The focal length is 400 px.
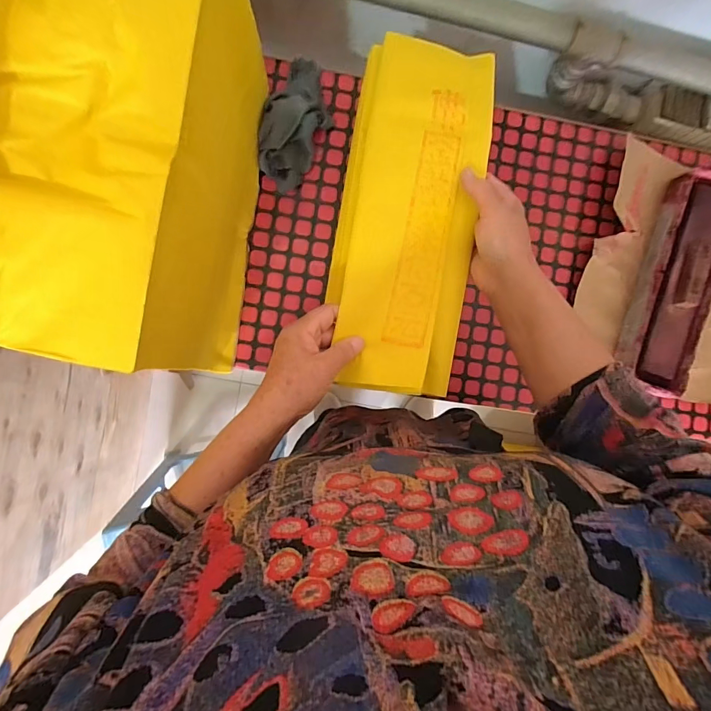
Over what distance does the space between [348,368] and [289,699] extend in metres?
0.264

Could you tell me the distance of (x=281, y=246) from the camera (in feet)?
1.725

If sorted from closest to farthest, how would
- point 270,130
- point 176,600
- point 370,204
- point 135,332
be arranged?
point 176,600, point 135,332, point 370,204, point 270,130

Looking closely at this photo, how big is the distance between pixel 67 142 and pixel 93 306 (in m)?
0.130

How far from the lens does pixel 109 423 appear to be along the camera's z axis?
1029mm

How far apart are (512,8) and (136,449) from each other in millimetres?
1341

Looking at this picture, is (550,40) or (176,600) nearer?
(176,600)

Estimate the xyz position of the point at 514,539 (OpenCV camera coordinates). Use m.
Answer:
(0.082, 0.095, 0.205)

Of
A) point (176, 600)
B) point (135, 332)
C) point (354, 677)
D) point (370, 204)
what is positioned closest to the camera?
point (354, 677)

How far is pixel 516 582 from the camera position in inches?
7.35

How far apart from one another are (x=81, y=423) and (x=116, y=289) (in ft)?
2.570

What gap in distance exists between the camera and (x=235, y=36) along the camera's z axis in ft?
1.207

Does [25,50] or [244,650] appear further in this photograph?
[25,50]

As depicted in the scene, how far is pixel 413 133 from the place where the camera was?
0.394 meters

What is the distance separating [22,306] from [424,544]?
1.071 ft

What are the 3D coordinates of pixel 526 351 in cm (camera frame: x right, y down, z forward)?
(15.5, -0.4, 35.7)

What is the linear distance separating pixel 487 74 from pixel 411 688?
20.06 inches

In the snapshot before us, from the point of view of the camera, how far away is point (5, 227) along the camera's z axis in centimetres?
28.7

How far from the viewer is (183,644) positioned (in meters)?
0.169

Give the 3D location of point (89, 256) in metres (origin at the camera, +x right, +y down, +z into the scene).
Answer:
(-0.194, -0.072, 0.289)

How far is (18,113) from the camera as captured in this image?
29.9 centimetres

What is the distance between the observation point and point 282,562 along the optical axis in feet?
0.660

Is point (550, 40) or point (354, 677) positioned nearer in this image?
point (354, 677)
